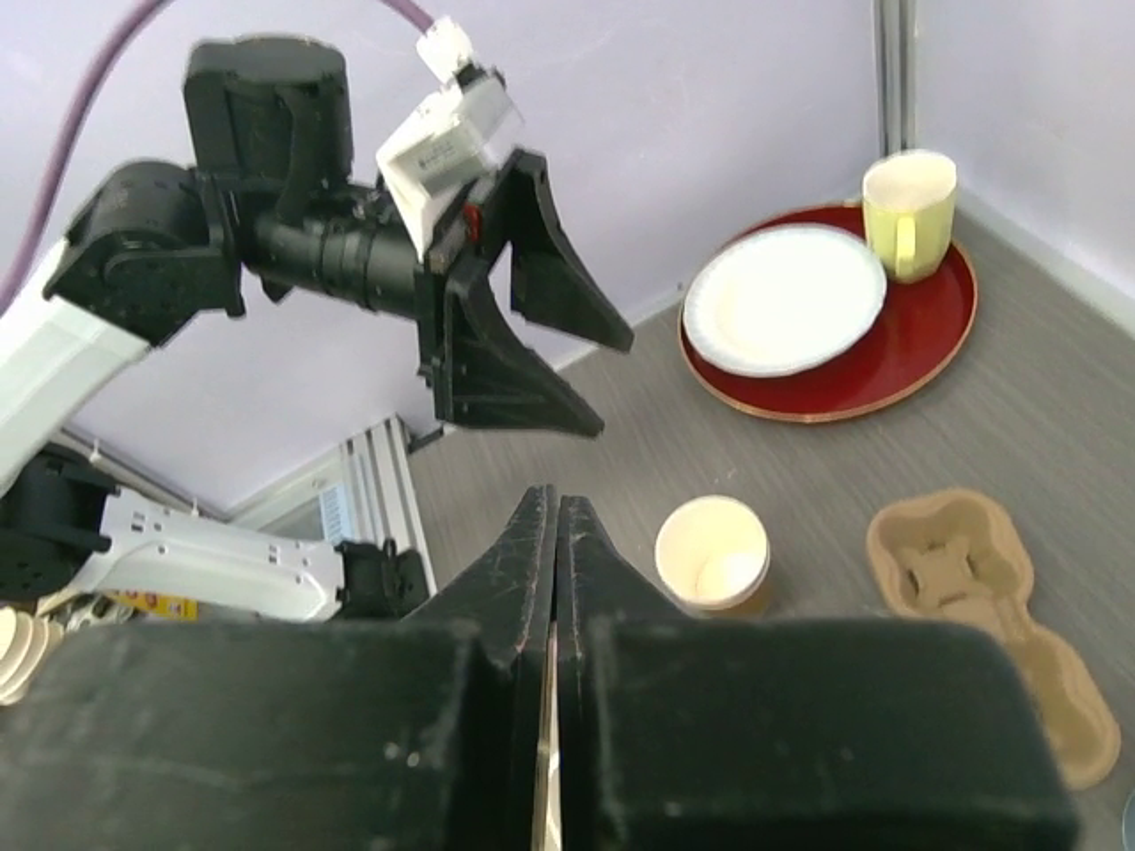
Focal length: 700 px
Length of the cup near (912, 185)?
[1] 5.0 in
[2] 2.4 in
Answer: 1
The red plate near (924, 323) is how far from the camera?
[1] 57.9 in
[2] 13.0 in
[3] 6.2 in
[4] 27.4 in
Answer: 4
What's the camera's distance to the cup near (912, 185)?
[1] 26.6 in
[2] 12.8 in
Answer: 1
